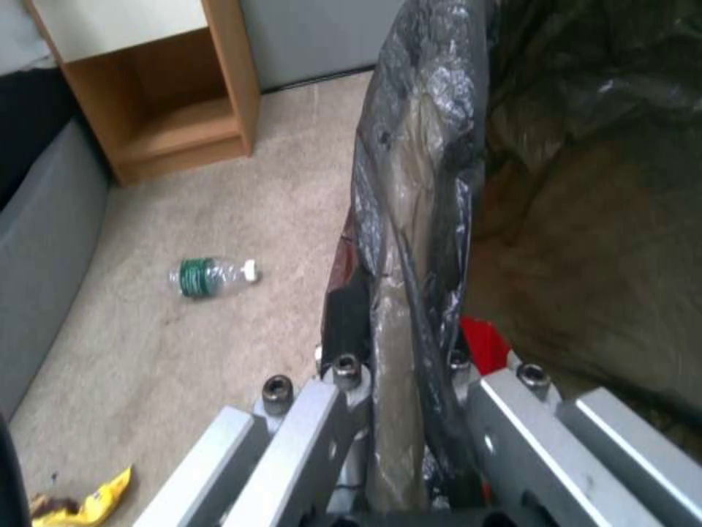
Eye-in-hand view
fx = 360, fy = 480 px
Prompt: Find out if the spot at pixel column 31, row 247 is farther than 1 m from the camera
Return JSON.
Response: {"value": false}

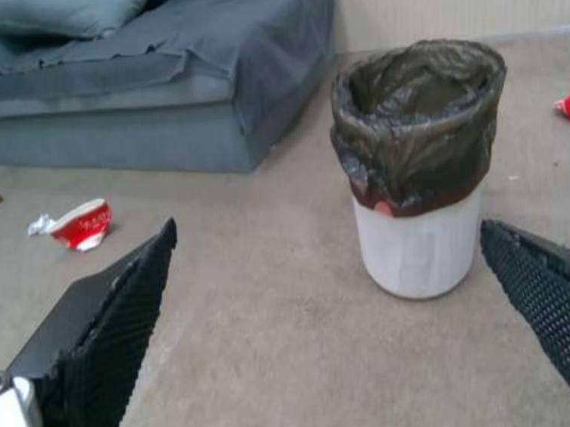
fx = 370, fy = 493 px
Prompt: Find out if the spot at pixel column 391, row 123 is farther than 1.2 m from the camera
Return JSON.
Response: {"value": false}

